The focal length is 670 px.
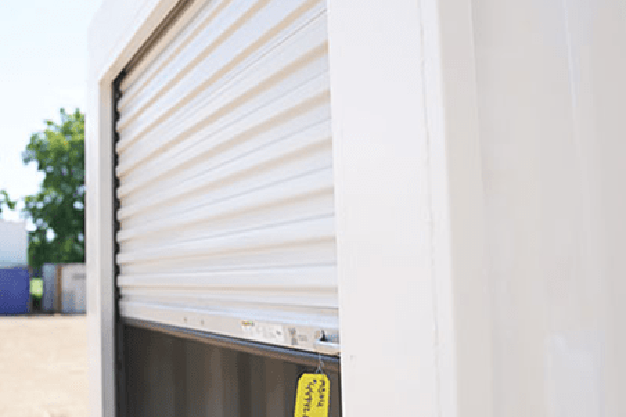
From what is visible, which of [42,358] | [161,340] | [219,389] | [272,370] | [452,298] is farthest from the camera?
[42,358]

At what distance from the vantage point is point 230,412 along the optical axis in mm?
2355

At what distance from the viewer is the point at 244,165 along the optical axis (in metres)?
1.94

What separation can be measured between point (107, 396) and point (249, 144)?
184 cm

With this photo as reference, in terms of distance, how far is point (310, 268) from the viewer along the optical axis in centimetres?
160

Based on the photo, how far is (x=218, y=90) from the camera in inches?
85.5

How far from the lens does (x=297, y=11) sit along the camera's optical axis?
166 centimetres

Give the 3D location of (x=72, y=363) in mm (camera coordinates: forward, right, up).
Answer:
(12011, -4265, -2756)

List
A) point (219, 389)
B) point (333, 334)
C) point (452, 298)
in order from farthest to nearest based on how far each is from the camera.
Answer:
point (219, 389)
point (333, 334)
point (452, 298)

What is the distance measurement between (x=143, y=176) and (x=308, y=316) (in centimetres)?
156

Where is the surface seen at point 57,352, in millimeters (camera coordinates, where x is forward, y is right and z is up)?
(13326, -5027, -2837)

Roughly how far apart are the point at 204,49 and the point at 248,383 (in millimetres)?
1131

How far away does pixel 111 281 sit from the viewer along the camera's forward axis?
3356 mm

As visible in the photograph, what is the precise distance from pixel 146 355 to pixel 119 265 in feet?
1.71

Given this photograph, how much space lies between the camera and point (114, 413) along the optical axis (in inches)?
127

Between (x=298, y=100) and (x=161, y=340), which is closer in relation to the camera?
(x=298, y=100)

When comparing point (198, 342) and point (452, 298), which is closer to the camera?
point (452, 298)

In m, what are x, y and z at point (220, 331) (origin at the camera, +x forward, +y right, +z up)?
(2.14, -0.29, -0.39)

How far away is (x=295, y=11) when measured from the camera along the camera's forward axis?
5.45ft

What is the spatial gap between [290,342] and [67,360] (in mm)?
11784

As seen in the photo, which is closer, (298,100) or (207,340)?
(298,100)

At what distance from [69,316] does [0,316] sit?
206cm

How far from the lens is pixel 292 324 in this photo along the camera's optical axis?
1.65 metres
